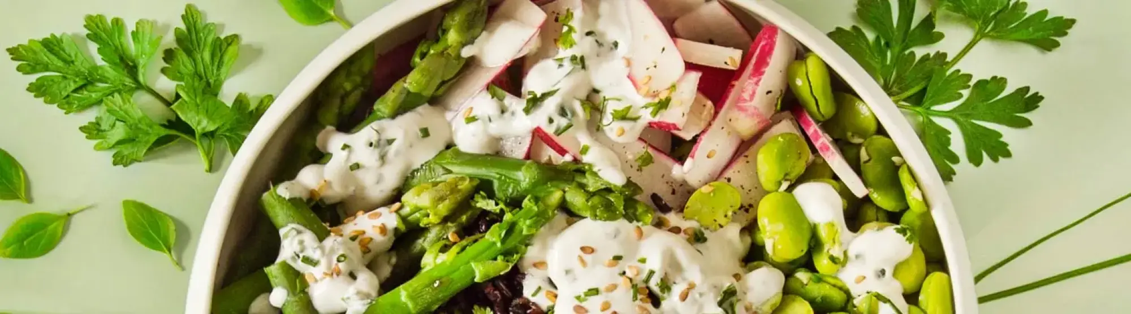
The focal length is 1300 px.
1. How far apart are the green fava bean at (882, 173) and the sliced radish at (761, 81) in real space, point to point? Give it in millimeters.
42 millimetres.
2. Need depth of the surface at (598, 236) from the camera. Give it in millimeters.
347 millimetres.
3. Report the depth value at the green fava bean at (882, 173). Give it in millimeters.
356 millimetres.
4. What's the camera's distance to the sliced radish at (761, 81)? Give it in millimeters.
356 millimetres.
